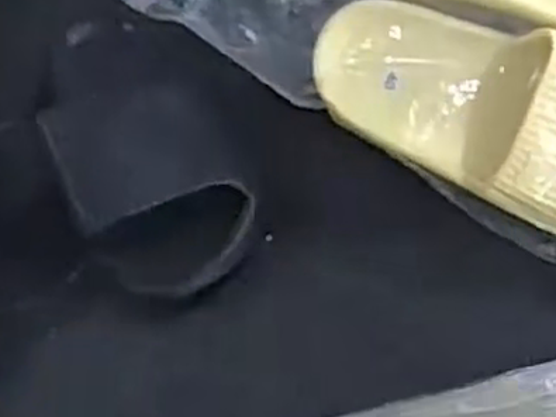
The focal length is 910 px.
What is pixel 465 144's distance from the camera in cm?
53.1

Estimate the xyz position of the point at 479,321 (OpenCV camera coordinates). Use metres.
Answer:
(0.128, 0.072, 0.571)

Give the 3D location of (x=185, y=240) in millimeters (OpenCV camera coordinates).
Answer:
(-52, 20, 589)

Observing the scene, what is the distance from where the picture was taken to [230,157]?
0.62 m

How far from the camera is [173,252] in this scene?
23.11 inches

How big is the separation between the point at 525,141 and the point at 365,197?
146 millimetres

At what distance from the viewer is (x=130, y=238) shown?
0.59 m

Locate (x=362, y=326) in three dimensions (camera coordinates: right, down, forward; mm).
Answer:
(54, 74, 582)

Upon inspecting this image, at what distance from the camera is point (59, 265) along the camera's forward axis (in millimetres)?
588

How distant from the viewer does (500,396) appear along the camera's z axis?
1.475 feet

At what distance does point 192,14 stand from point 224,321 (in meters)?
0.19

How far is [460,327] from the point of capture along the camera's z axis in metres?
0.57

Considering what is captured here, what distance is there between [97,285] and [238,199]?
96mm

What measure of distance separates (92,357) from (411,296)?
0.625ft

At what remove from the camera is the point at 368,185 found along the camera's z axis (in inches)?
23.66

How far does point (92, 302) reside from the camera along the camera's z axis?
0.58 meters
